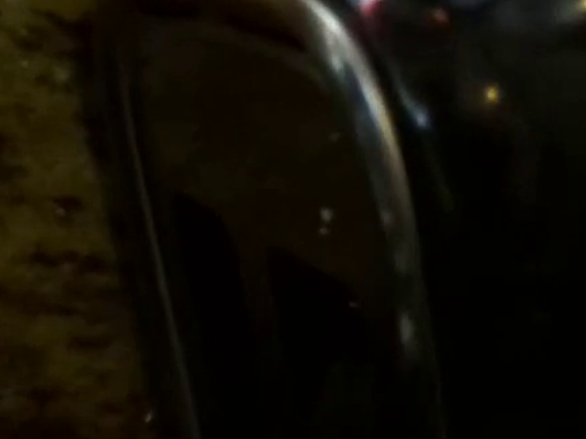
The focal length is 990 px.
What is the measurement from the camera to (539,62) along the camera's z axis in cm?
13.1

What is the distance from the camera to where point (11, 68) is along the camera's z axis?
0.787 ft

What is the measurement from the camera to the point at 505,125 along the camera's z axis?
0.430 ft

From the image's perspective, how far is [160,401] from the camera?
0.898 feet

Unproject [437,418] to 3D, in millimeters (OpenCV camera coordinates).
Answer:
(21, 28, 138)

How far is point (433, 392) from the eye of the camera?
13.8 cm

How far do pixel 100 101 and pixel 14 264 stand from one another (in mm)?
44

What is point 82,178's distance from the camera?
253 millimetres

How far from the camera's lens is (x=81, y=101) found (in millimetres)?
250

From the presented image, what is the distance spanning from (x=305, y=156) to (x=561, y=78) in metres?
0.039

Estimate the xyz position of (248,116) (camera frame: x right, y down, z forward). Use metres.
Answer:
(-0.006, -0.016, 0.158)

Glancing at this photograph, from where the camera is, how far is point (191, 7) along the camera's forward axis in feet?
0.528

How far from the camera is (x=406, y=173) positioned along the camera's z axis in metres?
0.129

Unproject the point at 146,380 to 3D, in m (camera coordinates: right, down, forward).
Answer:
(-0.038, 0.043, 0.272)
